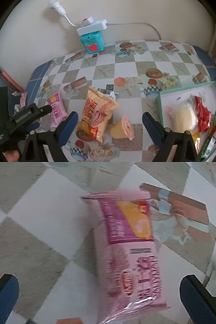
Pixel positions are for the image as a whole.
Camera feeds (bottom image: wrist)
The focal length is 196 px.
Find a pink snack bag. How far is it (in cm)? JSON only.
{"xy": [128, 254], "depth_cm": 13.2}
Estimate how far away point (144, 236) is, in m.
0.141
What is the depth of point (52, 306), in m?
0.141
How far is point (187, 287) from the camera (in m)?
0.094
